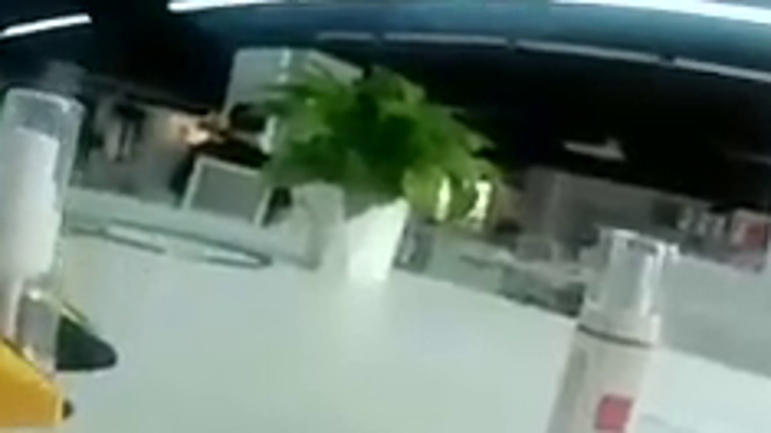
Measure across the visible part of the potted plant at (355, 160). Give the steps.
Real size ≈ 24.0 cm
Edge pixels: (300, 207), (429, 100)
Apparent size = √((429 − 300)² + (207 − 100)²) = 168 px
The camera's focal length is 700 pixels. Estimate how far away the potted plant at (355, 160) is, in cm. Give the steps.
Distance from the camera = focal length × real size / apparent size = 700 × 24.0 / 168 = 100.0 cm
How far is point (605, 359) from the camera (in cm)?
26.3
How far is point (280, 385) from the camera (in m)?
0.401
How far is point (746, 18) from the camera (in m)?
3.201
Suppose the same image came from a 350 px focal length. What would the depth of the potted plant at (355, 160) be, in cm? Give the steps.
Distance from the camera = focal length × real size / apparent size = 350 × 24.0 / 168 = 50.0 cm
